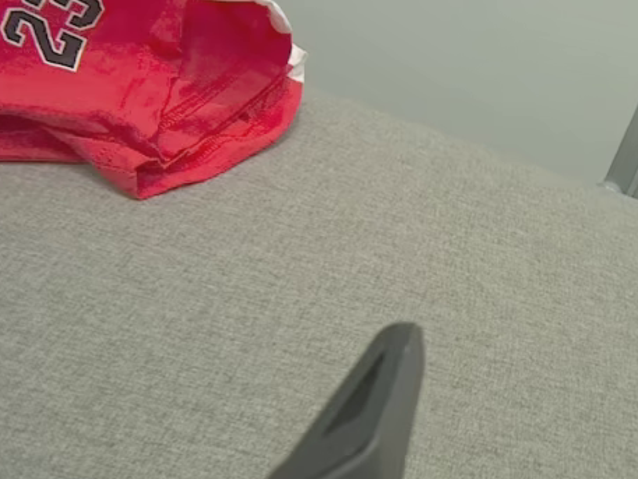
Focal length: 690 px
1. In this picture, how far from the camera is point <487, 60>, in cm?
Its depth is about 72.6 centimeters.
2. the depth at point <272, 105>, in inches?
It's about 15.8 inches away.
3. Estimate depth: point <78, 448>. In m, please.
Maybe 0.220 meters.
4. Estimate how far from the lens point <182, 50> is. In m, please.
0.373 meters.
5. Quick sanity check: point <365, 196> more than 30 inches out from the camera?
no
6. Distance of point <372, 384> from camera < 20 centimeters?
yes
